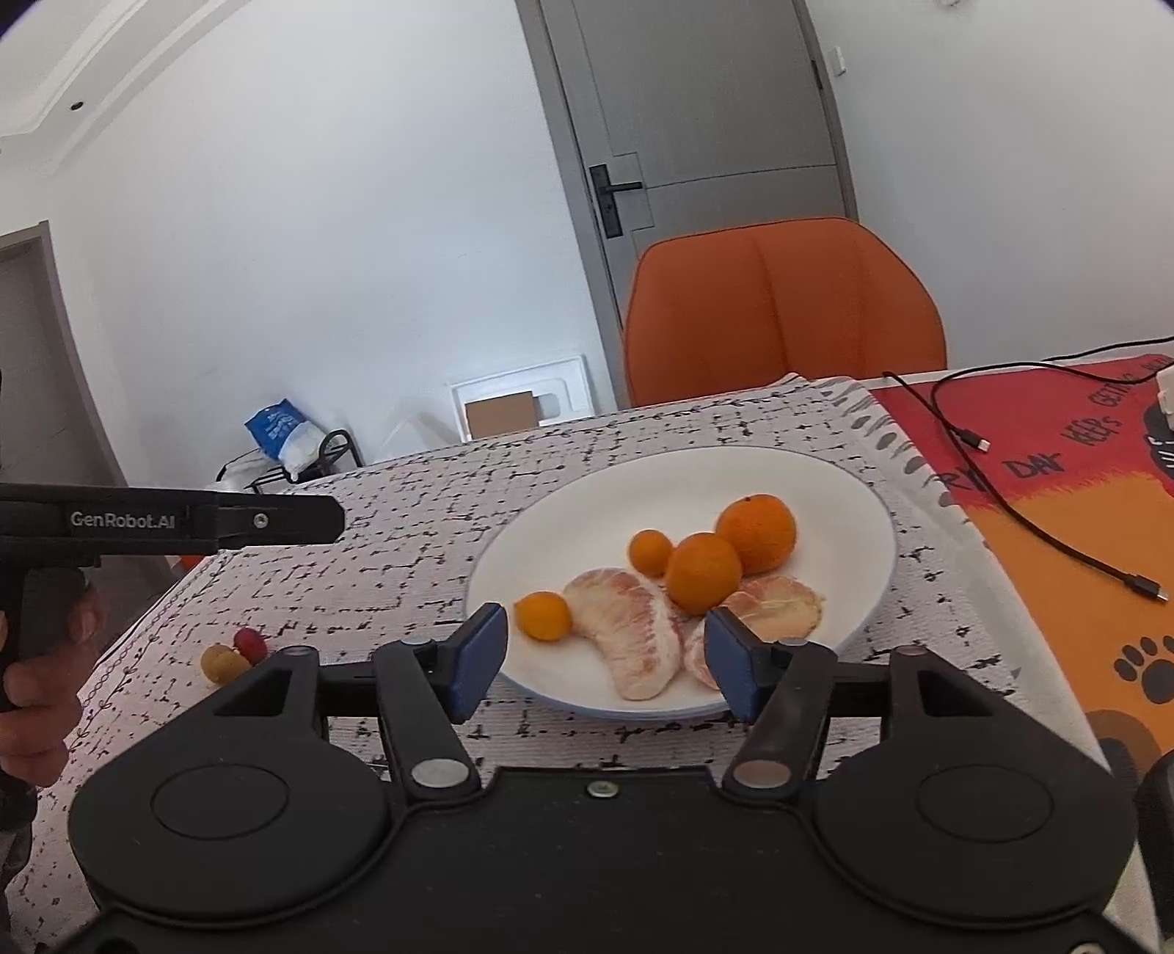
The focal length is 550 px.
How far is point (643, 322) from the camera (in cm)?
70.9
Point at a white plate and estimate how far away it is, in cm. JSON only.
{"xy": [580, 528], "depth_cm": 32.1}
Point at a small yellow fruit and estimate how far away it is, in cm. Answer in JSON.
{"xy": [544, 614], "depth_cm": 24.4}
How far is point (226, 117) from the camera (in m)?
1.36
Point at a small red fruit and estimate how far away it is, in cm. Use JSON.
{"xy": [250, 643], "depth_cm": 29.2}
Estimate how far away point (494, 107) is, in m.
1.39
